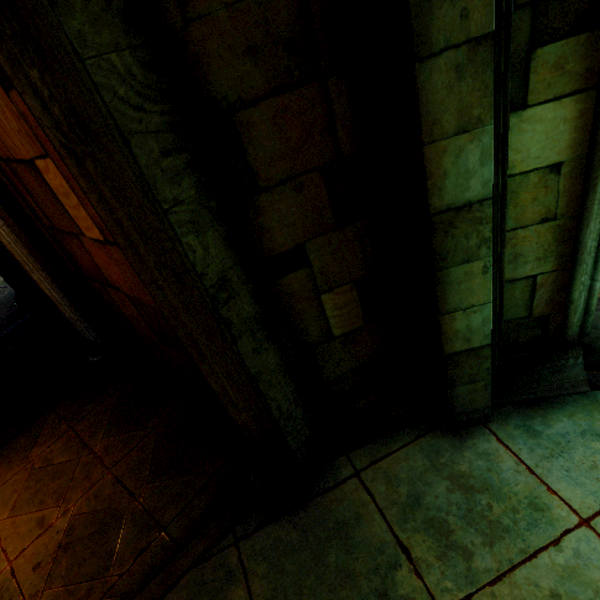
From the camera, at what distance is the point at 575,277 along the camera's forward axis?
2.80 meters

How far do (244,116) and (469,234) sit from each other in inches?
54.1

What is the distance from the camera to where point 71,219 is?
383 centimetres

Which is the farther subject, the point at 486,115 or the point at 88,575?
the point at 88,575

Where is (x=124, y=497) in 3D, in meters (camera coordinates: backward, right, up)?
(-3.80, -1.74, -1.97)

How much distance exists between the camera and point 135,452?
13.9ft

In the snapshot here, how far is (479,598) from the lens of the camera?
2.31m

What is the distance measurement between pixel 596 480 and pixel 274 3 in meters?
3.50

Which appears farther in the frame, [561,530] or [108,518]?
[108,518]

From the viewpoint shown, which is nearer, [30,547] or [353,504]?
[353,504]

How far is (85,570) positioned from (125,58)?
3867 millimetres

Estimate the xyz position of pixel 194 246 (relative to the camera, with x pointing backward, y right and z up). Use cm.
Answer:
(-214, -56, 27)

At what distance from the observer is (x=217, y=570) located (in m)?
2.91

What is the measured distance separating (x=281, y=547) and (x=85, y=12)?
3335 mm

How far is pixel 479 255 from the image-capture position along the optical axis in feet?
7.66

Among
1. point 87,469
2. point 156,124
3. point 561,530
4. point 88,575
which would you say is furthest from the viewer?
point 87,469

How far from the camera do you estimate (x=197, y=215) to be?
2120 mm

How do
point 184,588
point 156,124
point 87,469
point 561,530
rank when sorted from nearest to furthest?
point 156,124 → point 561,530 → point 184,588 → point 87,469

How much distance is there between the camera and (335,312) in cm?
289

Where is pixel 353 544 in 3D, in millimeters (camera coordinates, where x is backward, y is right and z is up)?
(-2772, 394, -1815)

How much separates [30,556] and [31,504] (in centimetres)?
64

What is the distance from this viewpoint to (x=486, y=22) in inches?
68.1

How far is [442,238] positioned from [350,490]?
6.98 feet
